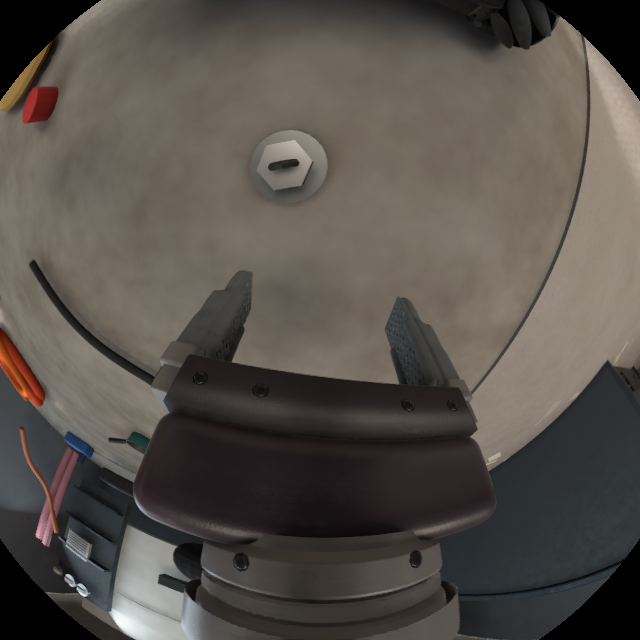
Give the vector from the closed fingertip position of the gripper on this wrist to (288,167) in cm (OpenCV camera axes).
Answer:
(-3.1, -12.6, 2.6)

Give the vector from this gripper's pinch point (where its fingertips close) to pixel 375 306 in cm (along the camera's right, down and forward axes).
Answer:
(7.2, -0.6, 15.3)

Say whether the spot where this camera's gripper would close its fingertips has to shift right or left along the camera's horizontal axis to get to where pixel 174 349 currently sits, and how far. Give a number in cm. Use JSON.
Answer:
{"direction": "left", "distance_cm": 5.6}

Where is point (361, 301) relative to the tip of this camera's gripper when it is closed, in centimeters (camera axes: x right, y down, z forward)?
(5.2, -1.2, 14.9)

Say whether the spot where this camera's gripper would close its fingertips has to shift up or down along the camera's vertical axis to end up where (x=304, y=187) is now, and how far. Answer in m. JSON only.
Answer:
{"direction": "up", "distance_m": 0.124}

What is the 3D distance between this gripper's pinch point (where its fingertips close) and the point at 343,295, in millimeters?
148

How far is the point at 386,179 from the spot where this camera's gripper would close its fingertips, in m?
0.17

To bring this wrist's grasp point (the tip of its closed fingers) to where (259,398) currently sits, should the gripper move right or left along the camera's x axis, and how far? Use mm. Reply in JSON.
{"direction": "left", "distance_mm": 18}

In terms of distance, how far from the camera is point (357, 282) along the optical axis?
0.29 meters

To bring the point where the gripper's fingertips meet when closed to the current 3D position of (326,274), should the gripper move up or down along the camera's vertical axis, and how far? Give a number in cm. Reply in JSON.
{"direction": "up", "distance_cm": 4.3}

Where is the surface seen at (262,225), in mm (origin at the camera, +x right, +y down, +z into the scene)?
(-65, -107, 245)

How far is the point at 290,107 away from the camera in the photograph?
16.8cm

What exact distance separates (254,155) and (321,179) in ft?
0.25

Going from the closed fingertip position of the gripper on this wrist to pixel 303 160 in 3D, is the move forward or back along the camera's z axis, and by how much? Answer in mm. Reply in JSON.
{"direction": "forward", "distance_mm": 22}

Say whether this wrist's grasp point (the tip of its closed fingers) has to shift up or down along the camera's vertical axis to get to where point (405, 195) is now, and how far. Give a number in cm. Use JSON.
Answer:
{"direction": "up", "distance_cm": 12.6}

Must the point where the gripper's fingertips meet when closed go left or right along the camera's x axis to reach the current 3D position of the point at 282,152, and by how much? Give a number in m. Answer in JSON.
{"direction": "left", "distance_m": 0.036}

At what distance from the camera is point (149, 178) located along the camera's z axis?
198mm

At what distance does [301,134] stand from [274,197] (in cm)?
7.4

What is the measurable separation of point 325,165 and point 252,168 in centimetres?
7.6

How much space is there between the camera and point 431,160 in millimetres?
195
